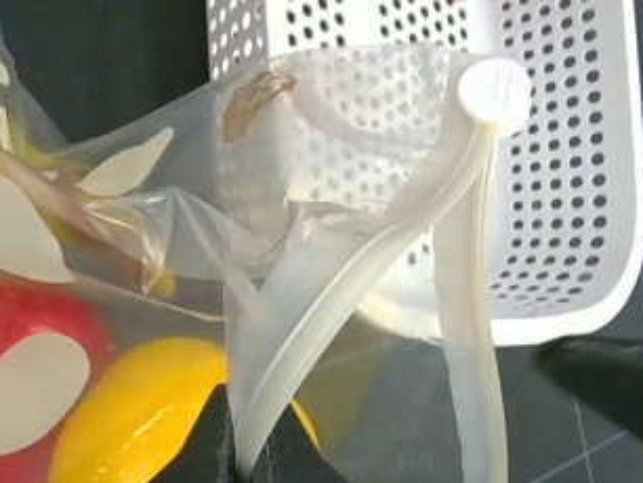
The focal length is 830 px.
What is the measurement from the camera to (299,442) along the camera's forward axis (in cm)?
11.3

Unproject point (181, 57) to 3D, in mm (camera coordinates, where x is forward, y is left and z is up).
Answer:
(382, 65, 84)

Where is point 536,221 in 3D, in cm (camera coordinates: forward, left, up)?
(47.4, -12.0, 1.1)

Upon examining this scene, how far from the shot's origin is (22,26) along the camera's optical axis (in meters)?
0.336

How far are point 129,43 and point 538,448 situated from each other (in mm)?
331

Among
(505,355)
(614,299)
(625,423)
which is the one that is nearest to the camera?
(625,423)

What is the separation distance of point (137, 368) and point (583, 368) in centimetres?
14.0

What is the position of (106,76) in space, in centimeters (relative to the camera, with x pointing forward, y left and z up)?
(35.6, 9.3, 7.1)

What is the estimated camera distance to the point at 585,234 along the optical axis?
448mm

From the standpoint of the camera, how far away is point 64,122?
13.41 inches

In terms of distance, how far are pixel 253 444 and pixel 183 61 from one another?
0.297m

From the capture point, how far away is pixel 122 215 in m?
0.283

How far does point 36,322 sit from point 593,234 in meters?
0.302

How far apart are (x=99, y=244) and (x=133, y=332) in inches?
1.25

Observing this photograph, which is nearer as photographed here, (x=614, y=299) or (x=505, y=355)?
(x=614, y=299)

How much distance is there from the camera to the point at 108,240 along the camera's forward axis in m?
0.275

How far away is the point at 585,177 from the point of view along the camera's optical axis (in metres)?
0.460

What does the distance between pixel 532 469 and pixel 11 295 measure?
34.7 centimetres

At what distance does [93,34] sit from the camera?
356 millimetres

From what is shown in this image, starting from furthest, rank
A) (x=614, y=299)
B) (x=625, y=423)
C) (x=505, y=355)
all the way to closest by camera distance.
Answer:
(x=505, y=355) > (x=614, y=299) > (x=625, y=423)

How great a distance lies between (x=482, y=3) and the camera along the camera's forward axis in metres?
0.514
